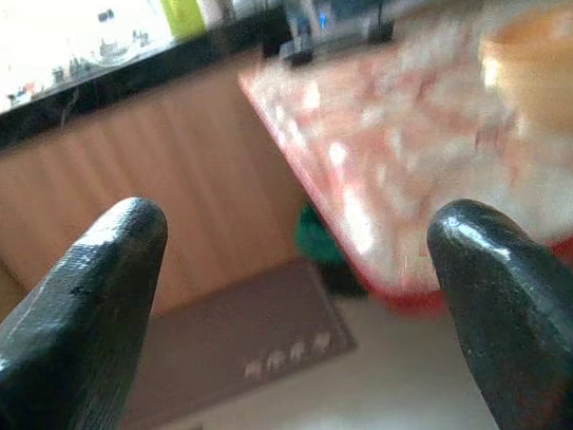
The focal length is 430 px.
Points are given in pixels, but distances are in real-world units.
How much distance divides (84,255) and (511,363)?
0.240ft

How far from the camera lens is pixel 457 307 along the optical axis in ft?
0.300

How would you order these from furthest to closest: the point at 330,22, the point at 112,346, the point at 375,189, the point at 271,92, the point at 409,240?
the point at 330,22, the point at 271,92, the point at 375,189, the point at 409,240, the point at 112,346

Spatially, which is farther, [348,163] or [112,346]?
[348,163]

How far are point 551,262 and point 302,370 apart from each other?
41.97 inches

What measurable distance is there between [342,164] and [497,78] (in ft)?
0.407

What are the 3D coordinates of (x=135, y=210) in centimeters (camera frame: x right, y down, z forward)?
(-3.4, -0.1, 9.4)

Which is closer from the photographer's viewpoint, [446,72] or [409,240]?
[409,240]

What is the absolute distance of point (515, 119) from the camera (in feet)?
1.064

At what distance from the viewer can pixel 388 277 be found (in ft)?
0.700

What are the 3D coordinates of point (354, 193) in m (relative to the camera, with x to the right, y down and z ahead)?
(0.046, -0.015, 0.298)

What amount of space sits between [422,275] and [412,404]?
2.679ft

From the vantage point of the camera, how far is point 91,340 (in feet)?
0.203

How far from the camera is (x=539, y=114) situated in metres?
0.280

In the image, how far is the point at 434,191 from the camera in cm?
26.9

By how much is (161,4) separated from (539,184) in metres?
1.191

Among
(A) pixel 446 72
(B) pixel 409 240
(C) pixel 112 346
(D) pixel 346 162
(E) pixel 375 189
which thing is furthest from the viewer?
(A) pixel 446 72

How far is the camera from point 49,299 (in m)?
0.062

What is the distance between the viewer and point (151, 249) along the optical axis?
9.1cm

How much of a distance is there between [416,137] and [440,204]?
0.115m

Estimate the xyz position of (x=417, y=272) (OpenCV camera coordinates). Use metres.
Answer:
(0.062, 0.027, 0.208)

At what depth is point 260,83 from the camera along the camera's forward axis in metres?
0.763

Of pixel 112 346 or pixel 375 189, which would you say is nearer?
pixel 112 346
